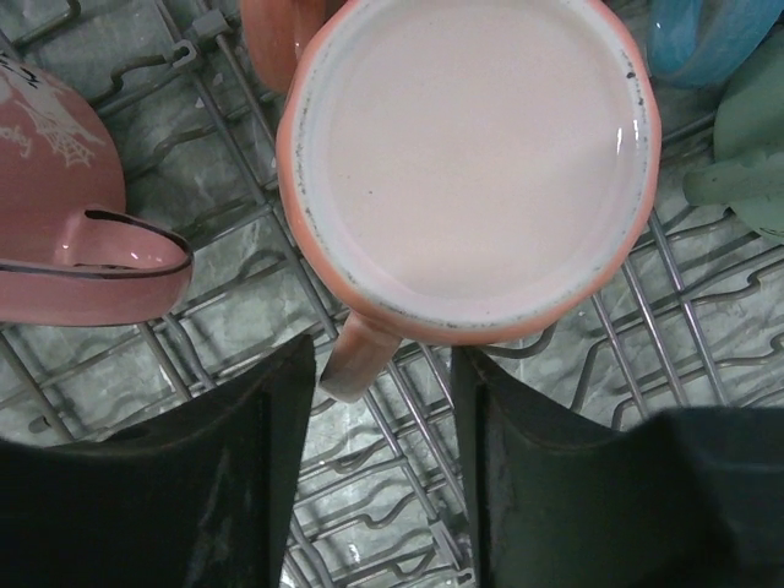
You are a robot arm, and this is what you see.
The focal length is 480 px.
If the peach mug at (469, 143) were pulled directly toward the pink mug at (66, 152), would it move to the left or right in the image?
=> left
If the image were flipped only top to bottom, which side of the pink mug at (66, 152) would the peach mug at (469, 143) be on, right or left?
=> right
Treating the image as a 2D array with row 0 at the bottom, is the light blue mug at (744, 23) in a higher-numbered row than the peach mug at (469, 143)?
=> yes
